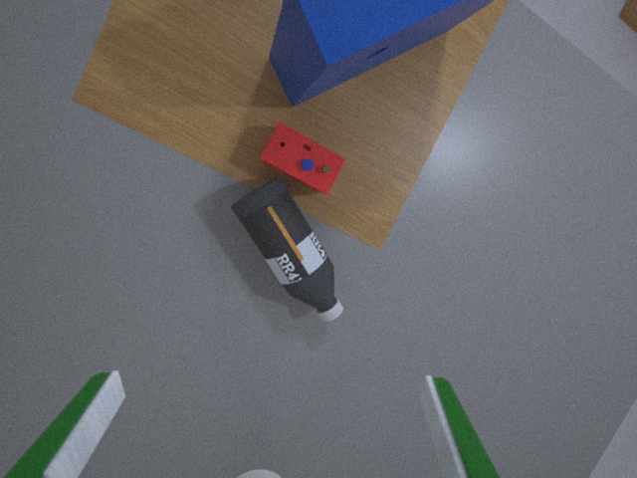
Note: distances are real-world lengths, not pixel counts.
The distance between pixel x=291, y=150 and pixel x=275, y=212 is 7 cm.
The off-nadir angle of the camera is 16°.
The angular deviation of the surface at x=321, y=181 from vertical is 90°.
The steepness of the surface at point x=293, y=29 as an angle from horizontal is 90°.
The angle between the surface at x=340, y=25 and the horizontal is 0°.
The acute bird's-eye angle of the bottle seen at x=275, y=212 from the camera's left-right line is 59°.
